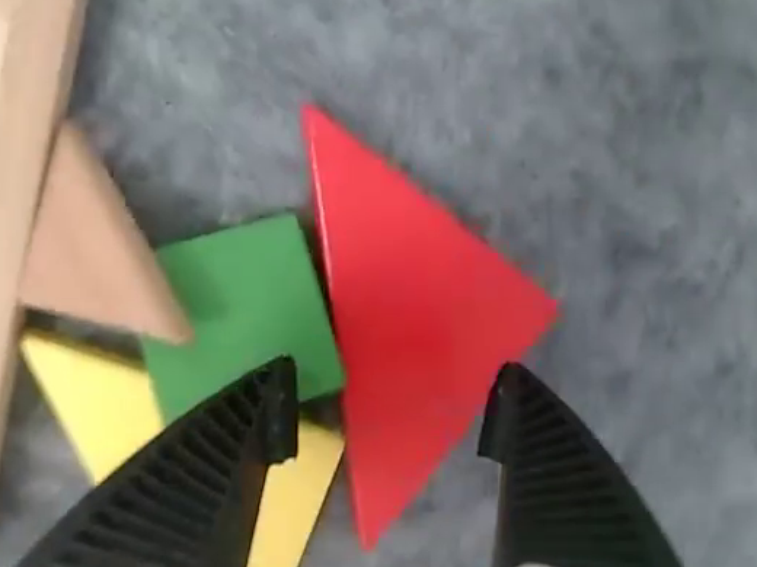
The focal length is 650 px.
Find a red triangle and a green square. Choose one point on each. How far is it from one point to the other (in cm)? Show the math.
Red triangle: pixel (433, 308), depth ≈ 13.6 cm
Green square: pixel (245, 282), depth ≈ 12.9 cm
Offset in the image plane ≈ 3.8 cm
Depth offset = 13.6 − 12.9 = 0.7 cm
Total distance = √(offset in the image plane² + depth offset²) = √(3.8² + 0.7²) = 3.9 cm
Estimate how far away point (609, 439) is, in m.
0.16
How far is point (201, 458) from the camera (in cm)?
9.9
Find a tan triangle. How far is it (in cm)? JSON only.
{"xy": [90, 269], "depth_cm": 12.3}
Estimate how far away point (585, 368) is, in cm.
15.5
